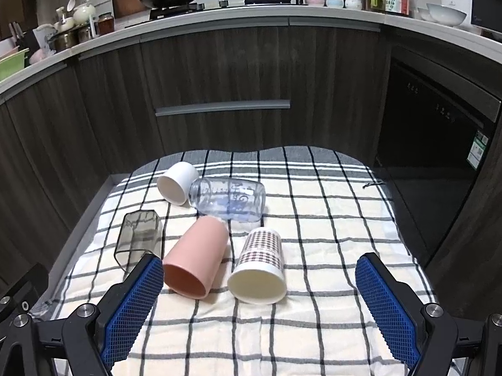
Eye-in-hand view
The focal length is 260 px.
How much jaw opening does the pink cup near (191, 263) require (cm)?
approximately 6.6 centimetres

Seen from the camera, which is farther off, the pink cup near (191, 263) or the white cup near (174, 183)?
the white cup

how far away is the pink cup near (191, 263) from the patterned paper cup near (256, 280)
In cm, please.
approximately 8.3 centimetres

